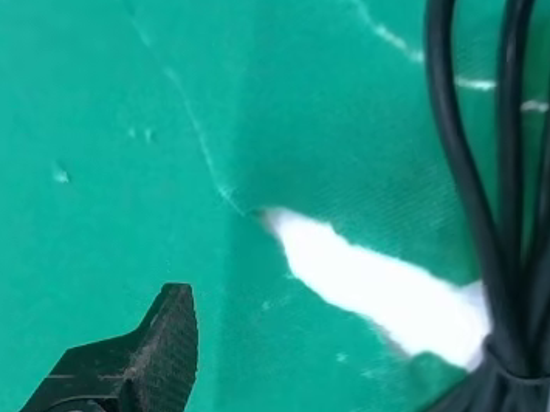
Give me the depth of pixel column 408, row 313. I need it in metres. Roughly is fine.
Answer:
roughly 0.19 metres
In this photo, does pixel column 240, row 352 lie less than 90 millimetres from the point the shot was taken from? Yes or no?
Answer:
no
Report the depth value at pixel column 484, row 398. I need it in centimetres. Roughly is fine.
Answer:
roughly 17 centimetres
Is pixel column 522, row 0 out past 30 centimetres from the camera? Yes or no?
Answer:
no
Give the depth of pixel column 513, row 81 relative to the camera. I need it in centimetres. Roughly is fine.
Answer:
roughly 15 centimetres
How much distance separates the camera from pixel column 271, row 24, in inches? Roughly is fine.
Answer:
roughly 7 inches
